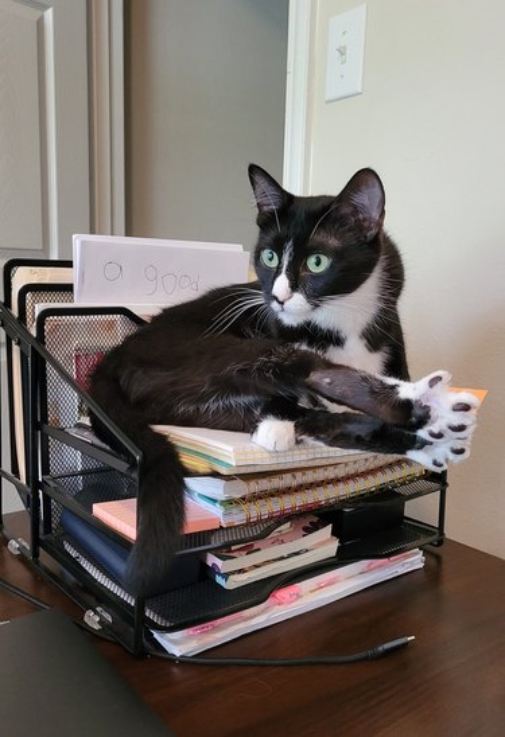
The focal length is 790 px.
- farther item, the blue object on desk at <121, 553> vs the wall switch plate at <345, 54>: The wall switch plate
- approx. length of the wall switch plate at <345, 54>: 13.5 centimetres
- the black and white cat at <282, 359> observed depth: 76.9 centimetres
